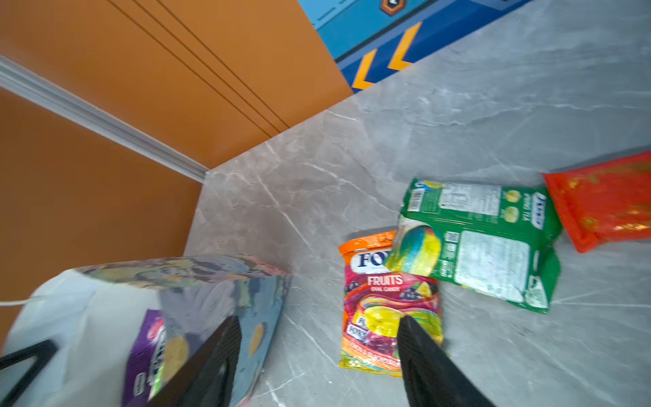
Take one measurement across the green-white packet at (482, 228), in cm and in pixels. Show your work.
True size ≈ 12.1 cm
Edges: (466, 287), (495, 185)
Size in the image = √((495 − 466)² + (287 − 185)²) = 106 px
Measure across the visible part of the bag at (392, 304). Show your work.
True size ≈ 11.9 cm
Edges: (344, 304), (439, 304)
Size in the image = 439 − 344 = 95 px
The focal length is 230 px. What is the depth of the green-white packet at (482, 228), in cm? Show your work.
Depth = focal length × true size ÷ size in the image = 230 × 12.1 ÷ 106 = 26.3 cm
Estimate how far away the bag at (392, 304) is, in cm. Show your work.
Depth = focal length × true size ÷ size in the image = 230 × 11.9 ÷ 95 = 28.8 cm
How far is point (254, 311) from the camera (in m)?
0.30
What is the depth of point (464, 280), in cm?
24.6
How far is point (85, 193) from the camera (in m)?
0.59
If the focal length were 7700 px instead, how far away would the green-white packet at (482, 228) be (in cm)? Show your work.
Depth = focal length × true size ÷ size in the image = 7700 × 12.1 ÷ 106 = 879.0 cm
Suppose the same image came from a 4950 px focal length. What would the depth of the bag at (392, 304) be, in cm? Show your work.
Depth = focal length × true size ÷ size in the image = 4950 × 11.9 ÷ 95 = 620.1 cm
